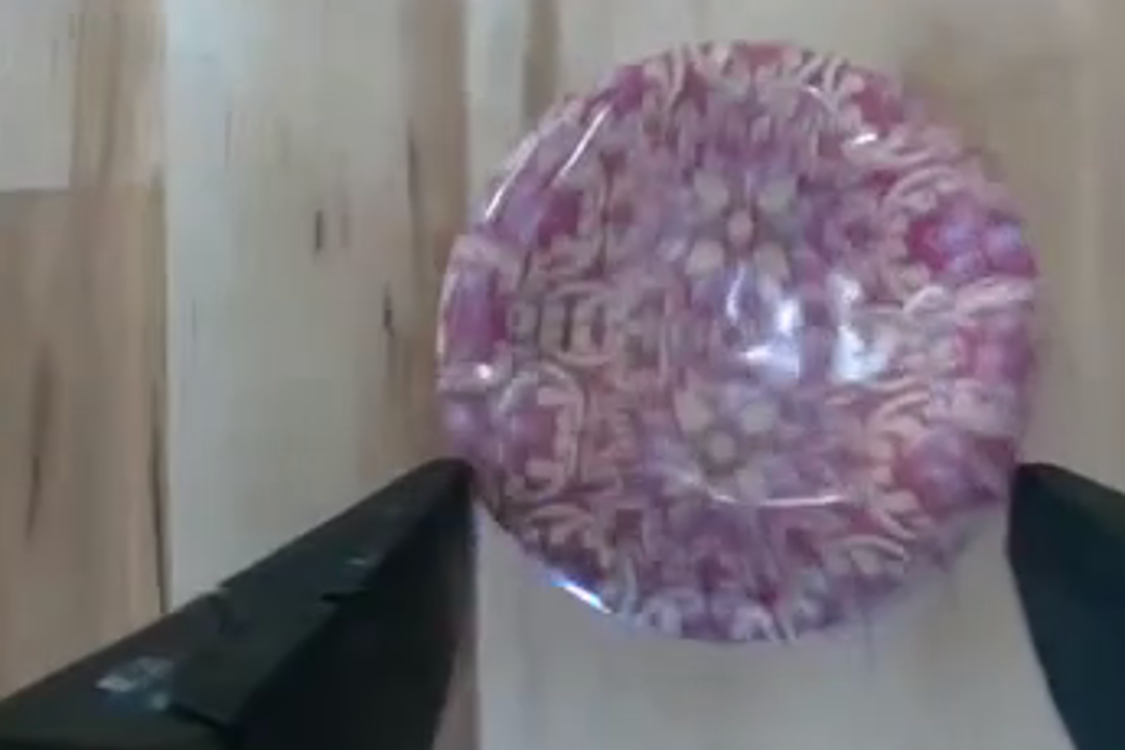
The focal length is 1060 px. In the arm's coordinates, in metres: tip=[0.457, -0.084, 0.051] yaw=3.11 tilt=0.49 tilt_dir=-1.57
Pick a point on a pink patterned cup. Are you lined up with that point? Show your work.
Pink patterned cup: at (741, 291)
Spot straight below the gripper: (746, 536)
Offset right in the image ≈ -0.001 m
Offset up in the image ≈ 0.023 m
Image right, in the arm's axes = (cos(yaw), sin(yaw)) = (cos(3.11), sin(3.11)) = (-1.000, 0.032)
Image up, in the arm's axes = (-sin(yaw), cos(yaw)) = (-0.032, -1.000)
Move = offset right * image right + offset up * image up = -0.001 * (-1.000, 0.032) + 0.023 * (-0.032, -1.000) = (0.000, -0.023) m
Target = tip + move = (0.457, -0.084) + (0.000, -0.023) = (0.457, -0.107) m
Length of the move = sqrt(0.000^2 + (-0.023)^2) = 0.023 m
Lined up (within 0.02 m)? 0.023 >= 0.02, so no
